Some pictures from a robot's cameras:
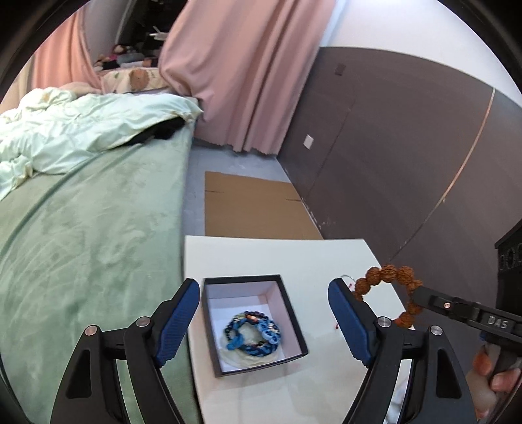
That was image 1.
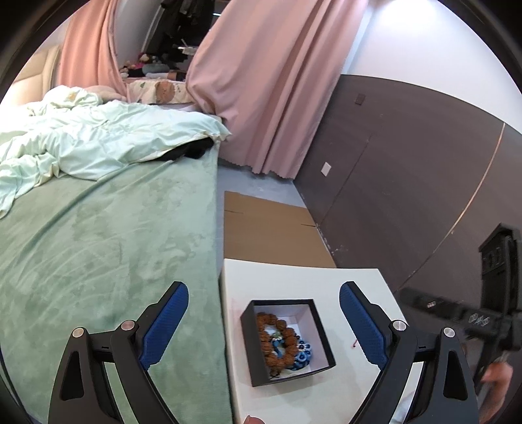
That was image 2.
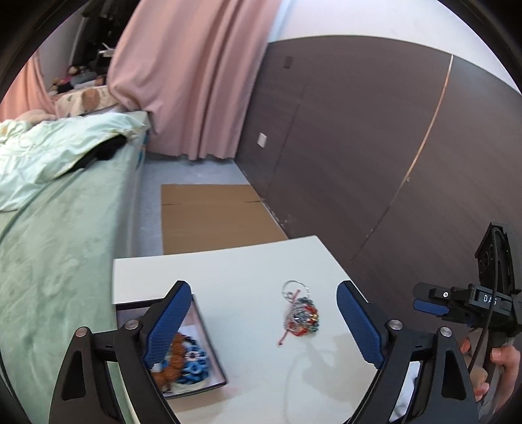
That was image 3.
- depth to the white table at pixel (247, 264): 14.4 inches
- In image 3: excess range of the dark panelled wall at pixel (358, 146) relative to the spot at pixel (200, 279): 15.7 inches
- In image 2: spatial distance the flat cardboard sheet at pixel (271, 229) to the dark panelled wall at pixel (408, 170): 34.4 inches
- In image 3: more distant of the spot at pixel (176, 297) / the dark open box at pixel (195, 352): the dark open box at pixel (195, 352)
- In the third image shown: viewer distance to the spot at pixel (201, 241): 38.5 inches
